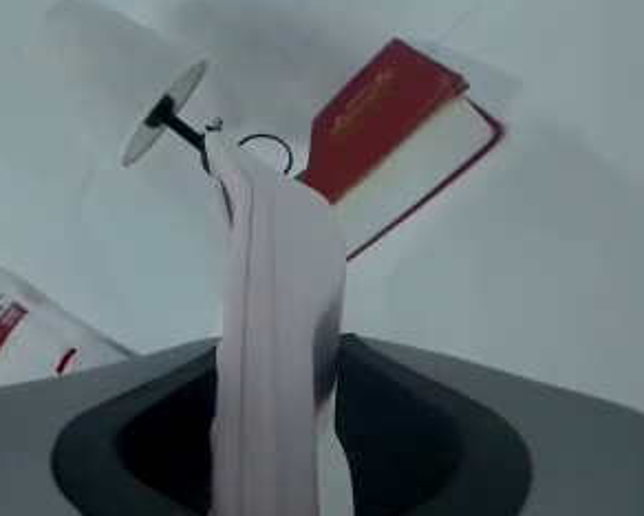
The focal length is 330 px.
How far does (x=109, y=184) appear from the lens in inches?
21.83

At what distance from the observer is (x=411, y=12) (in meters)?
0.34

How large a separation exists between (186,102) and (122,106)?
15.3 cm

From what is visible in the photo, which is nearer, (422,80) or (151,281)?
(422,80)

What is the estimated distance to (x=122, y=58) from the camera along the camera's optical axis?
252mm

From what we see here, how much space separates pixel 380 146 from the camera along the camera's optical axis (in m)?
0.23

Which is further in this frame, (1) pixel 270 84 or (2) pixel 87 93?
(1) pixel 270 84

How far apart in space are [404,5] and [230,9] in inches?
9.34

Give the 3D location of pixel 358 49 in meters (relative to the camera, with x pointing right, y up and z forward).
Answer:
(0.052, 0.275, 0.384)

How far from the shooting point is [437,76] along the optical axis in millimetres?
210

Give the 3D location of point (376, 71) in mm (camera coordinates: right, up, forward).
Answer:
(68, 218, 350)

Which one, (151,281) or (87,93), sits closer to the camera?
(87,93)

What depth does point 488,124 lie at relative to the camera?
203 millimetres

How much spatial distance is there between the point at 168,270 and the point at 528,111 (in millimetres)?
700

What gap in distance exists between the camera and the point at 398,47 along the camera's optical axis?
327mm

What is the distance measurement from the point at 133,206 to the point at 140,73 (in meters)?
0.39

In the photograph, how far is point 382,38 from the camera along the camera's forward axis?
1.219 feet
